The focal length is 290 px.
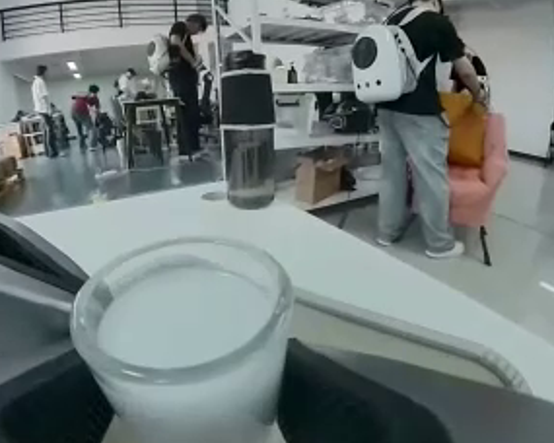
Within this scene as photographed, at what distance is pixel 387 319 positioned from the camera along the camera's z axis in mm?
254

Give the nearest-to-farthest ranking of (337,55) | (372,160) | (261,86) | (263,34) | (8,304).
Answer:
(8,304) < (261,86) < (263,34) < (337,55) < (372,160)

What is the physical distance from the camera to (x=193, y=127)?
3346 mm

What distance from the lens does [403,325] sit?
0.811 ft

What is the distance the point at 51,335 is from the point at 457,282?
78.48 inches

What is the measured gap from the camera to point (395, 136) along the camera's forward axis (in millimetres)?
1810

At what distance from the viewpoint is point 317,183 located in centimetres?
229.0

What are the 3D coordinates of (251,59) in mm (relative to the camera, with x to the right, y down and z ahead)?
(-30, -247, 413)

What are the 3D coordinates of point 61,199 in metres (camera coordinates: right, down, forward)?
(-1.914, -0.179, 2.167)

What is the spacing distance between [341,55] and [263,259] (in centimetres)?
253.5

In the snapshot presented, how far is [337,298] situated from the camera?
0.949 ft

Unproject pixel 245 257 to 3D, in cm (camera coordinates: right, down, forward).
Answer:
(-0.9, 1.0, 8.5)

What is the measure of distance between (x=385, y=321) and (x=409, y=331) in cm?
2.1

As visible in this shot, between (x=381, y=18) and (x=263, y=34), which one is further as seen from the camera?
(x=381, y=18)

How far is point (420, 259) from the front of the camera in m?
1.91

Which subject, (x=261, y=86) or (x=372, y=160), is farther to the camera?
(x=372, y=160)

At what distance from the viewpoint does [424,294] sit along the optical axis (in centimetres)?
29.6

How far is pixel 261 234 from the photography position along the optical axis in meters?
0.42

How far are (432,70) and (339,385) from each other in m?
1.89

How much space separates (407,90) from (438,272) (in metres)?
1.07

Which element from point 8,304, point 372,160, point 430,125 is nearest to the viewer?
point 8,304

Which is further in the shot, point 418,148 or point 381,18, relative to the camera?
point 381,18

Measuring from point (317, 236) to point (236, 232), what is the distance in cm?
11.5
